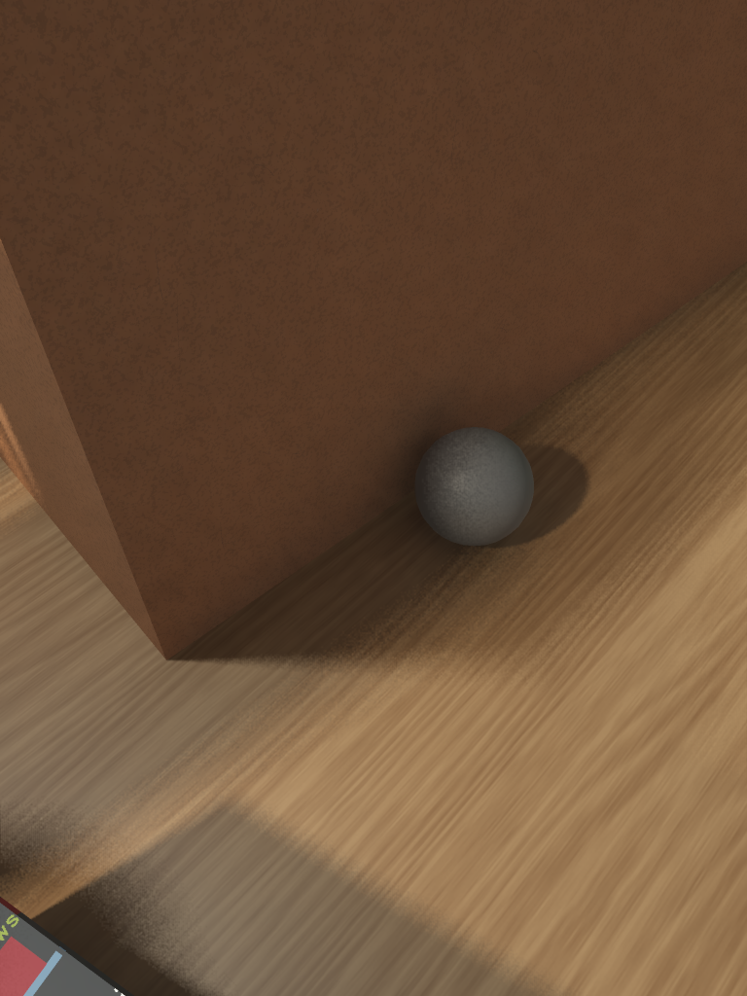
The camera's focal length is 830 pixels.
larger camera distance the surface at (x=287, y=518) or the surface at (x=302, y=172) - The surface at (x=287, y=518).
the surface at (x=302, y=172) ↔ the surface at (x=482, y=41) distance - 58 millimetres.
deeper object, the ball at (x=474, y=486) vs the surface at (x=85, y=436) - The ball at (x=474, y=486).
camera-to-surface at (x=231, y=541) distance - 248 millimetres.
